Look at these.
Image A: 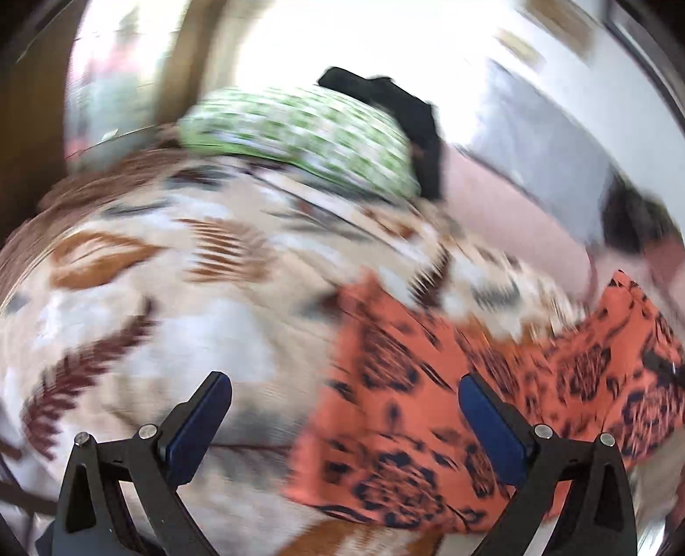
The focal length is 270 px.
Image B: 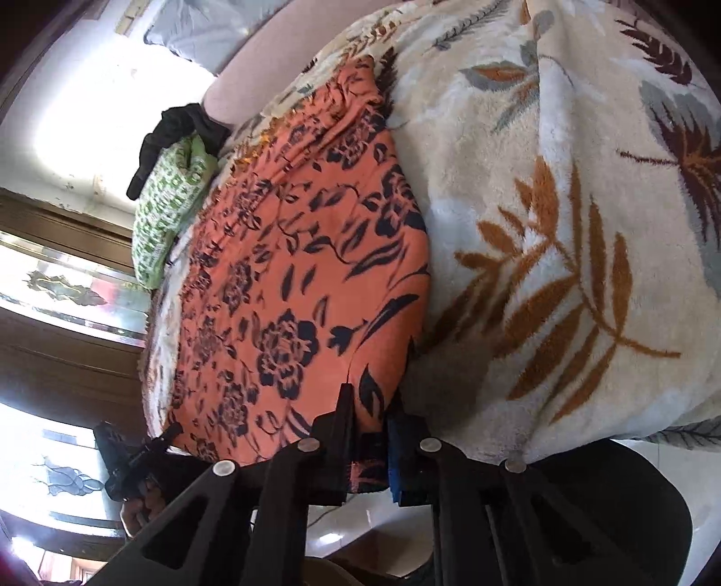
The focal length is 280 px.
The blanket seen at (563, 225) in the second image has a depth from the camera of 92 millimetres.
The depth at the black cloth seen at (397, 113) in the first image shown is 579 millimetres.
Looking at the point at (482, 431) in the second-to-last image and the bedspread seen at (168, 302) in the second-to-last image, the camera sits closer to the point at (482, 431) in the second-to-last image.
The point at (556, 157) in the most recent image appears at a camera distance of 93 millimetres.
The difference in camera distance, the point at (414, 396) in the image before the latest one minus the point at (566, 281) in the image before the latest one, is -404 millimetres.
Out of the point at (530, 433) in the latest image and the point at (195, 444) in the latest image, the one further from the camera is the point at (195, 444) in the latest image.
